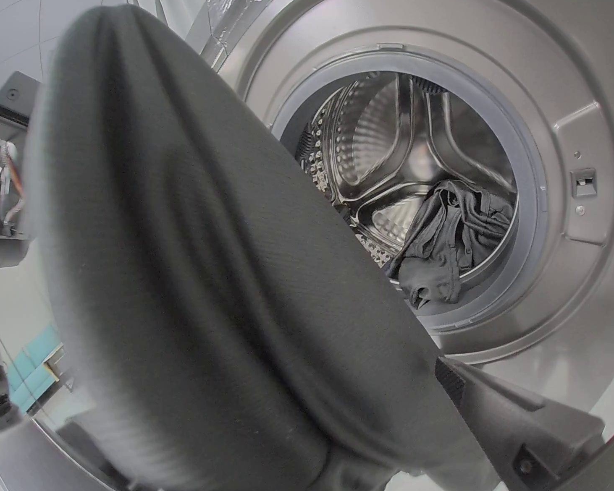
Question: What's the camera depth reading for pixel (348,181)?
A) 52 cm
B) 6 cm
C) 25 cm
D) 12 cm
Answer: A

Question: Depth to pixel (295,77), please.
A) 13 cm
B) 19 cm
C) 29 cm
D) 45 cm
Answer: B

Question: Estimate depth: pixel (446,142).
A) 34 cm
B) 66 cm
Answer: A

